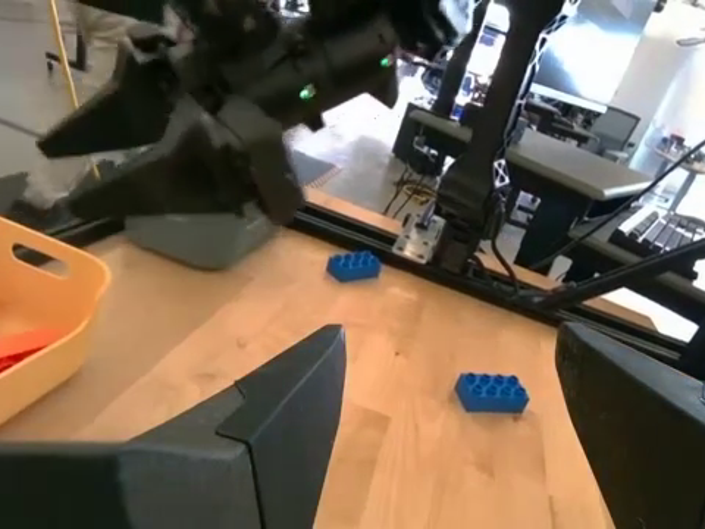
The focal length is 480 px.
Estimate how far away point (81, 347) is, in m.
0.32
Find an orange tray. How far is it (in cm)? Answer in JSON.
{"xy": [38, 299], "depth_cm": 34.6}
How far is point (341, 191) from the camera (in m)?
3.13
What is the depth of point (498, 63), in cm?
55.2
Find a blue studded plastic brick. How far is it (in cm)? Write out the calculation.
Position in the image: (492, 394)
Edges: (457, 392), (527, 394)
Size in the image = √((527 − 457)² + (394 − 392)²) = 70 px
Actual size ≈ 6.8 cm
Depth = focal length × actual size / size in the image = 480 × 6.8 / 70 = 46.6 cm
